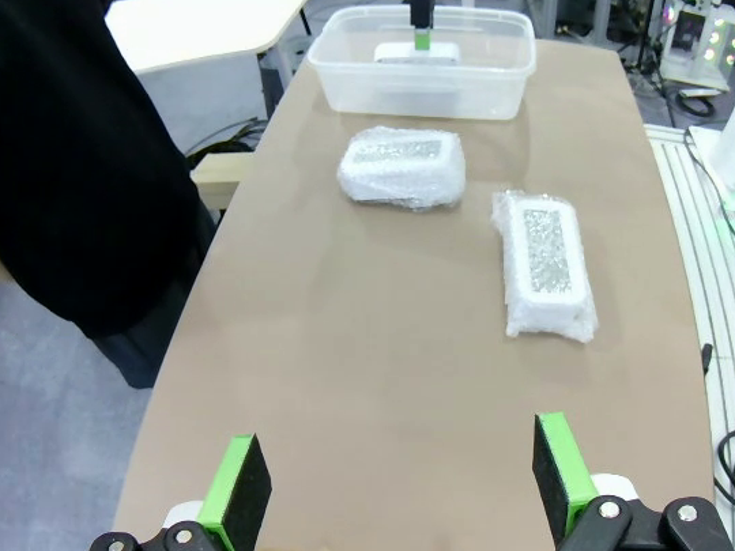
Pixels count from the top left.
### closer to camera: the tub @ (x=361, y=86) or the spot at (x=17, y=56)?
the spot at (x=17, y=56)

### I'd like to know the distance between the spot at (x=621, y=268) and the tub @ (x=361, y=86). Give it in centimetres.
43.6 centimetres

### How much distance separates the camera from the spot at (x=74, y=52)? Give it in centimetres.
46.1 centimetres

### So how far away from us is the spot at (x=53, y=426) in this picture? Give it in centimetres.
147.9 centimetres

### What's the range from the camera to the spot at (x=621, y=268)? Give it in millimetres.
530 millimetres

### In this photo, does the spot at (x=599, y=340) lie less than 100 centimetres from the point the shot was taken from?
yep

